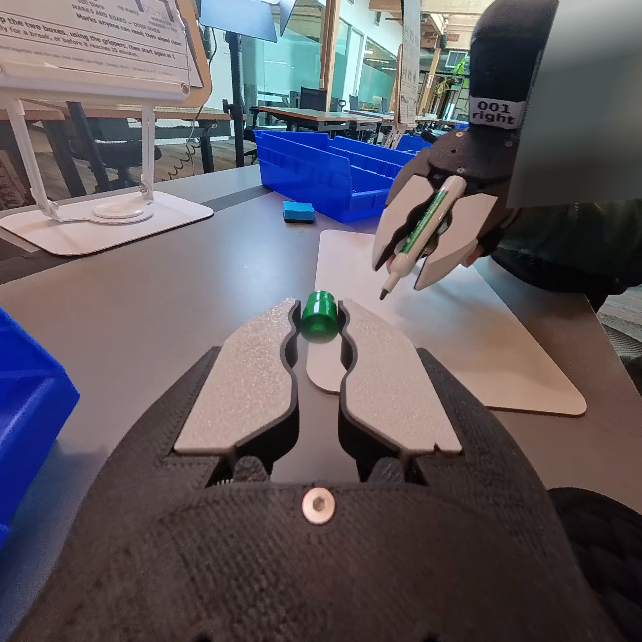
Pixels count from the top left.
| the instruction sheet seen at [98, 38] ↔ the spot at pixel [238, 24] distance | 519 millimetres |
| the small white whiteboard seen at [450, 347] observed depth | 257 millimetres |
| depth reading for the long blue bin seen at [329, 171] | 453 millimetres |
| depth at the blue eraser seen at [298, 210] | 453 millimetres |
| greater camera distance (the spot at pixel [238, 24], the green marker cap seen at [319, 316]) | the spot at pixel [238, 24] |
